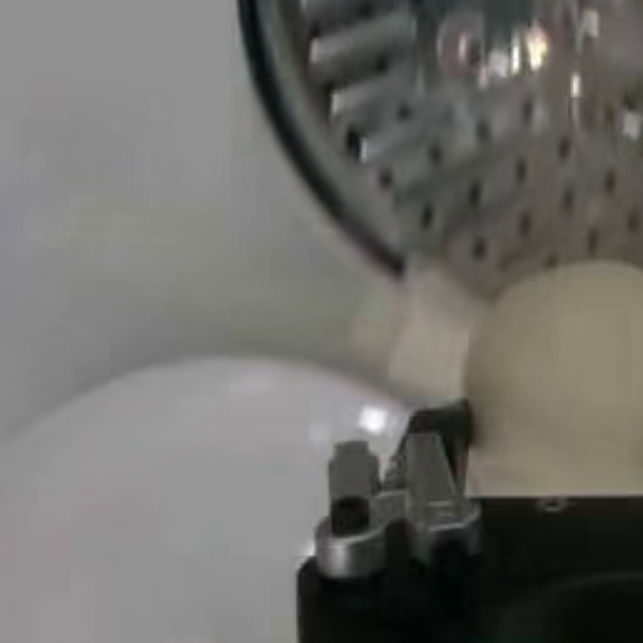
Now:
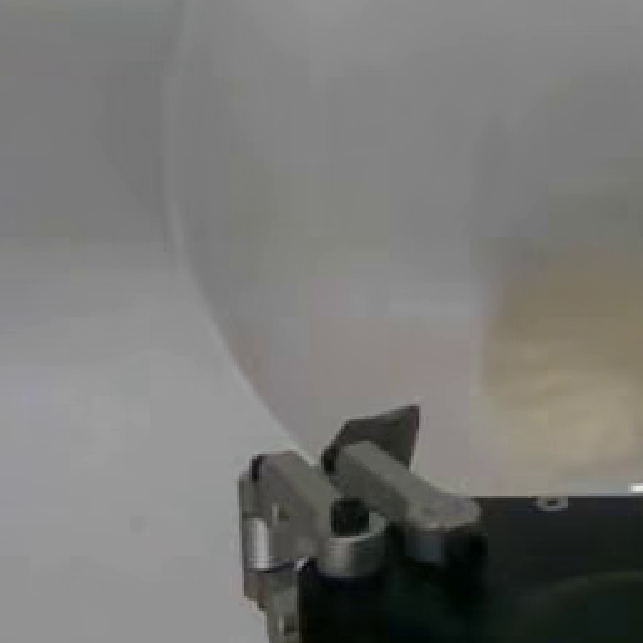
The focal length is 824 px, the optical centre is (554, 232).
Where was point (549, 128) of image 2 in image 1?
[185, 608]
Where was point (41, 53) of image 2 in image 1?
out of view
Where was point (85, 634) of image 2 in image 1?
out of view
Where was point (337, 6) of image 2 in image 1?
[61, 499]
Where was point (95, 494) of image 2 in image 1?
out of view
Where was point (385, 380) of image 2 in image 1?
out of view
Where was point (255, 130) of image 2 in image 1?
out of view
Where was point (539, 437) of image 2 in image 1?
out of view
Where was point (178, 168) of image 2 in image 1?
out of view
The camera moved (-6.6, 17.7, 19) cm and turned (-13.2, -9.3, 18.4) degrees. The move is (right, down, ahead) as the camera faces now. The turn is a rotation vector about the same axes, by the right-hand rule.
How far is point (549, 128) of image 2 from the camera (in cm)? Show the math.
Match in image 1: (185, 608)
Lens distortion: small
Corrected for the turn = (185, 608) rotated by (13.2, 9.3, -18.4) degrees = (447, 452)
Parallax in y = 452 - 128 = 324 px
Pixels from centre = 452 - 232 = 220 px
Depth = (focal length · move down - pixels from centre · move ahead) / parallax = (824 · 17.7 - 220 · 19) / 324 = (14584.8 - 4180) / 324 = 10404.8 / 324 = 32.1 cm
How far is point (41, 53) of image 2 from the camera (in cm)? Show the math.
Match in image 1: out of view, so can't triangulate
Estimated depth ≈ 27.7 cm
